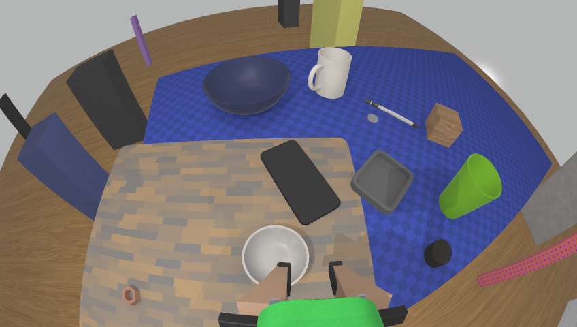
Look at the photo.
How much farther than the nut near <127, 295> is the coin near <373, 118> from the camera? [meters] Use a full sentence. In this image, the coin near <373, 118> is behind the nut near <127, 295> by roughly 0.214 metres.
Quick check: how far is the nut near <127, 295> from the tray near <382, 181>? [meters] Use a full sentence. Going straight from the nut near <127, 295> to the tray near <382, 181> covers 0.442 metres.
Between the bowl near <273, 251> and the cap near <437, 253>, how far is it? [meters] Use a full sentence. The distance of the cap near <437, 253> from the bowl near <273, 251> is about 0.240 metres.
